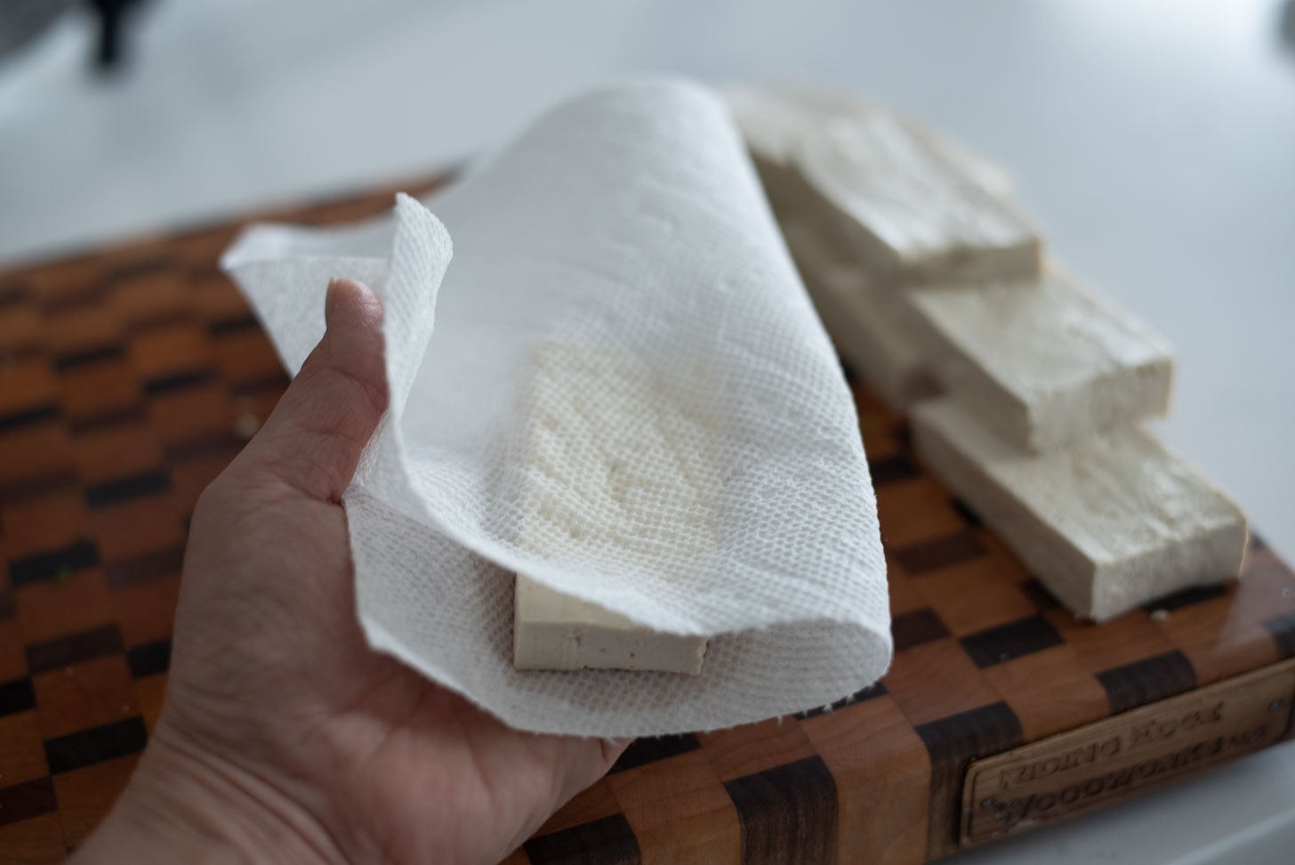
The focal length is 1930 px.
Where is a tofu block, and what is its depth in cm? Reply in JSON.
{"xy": [609, 504], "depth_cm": 47.2}
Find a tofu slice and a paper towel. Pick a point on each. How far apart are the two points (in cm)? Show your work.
Tofu slice: at (1088, 512), depth ≈ 52.4 cm
Paper towel: at (595, 401), depth ≈ 49.8 cm
Offset across the image ≈ 13.7 cm
Depth offset = 52.4 - 49.8 = 2.6 cm
Total distance = √(offset across the image² + depth offset²) = √(13.7² + 2.6²) = 13.9 cm
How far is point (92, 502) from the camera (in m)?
0.580
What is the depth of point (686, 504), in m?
0.471
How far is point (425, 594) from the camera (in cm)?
44.8
